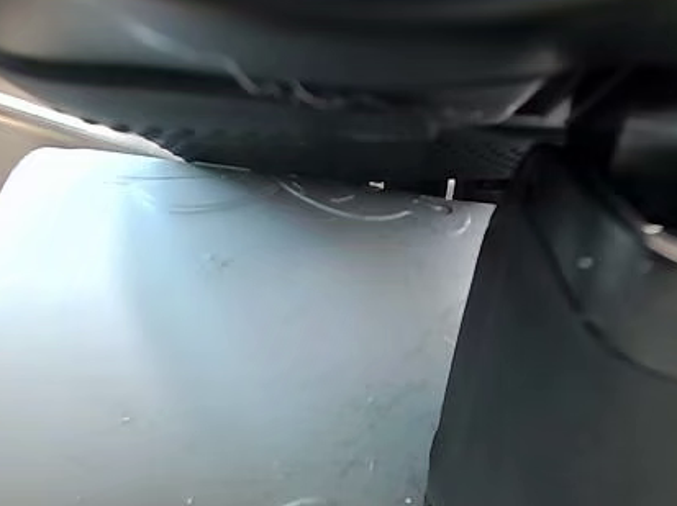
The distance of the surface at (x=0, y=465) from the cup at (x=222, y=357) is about 3.7 cm.
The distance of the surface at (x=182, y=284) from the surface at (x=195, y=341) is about 0.9 cm.
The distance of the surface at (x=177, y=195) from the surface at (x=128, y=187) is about 0.8 cm.
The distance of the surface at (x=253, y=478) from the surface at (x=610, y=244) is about 6.4 cm.
